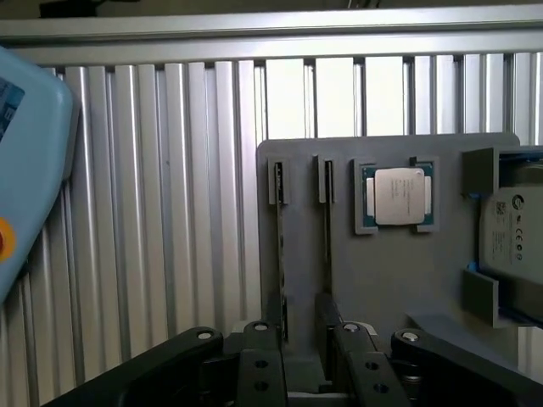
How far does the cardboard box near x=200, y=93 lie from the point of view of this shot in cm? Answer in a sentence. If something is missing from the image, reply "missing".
missing
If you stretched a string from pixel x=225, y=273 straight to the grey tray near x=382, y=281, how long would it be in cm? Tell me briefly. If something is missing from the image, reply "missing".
12.6cm
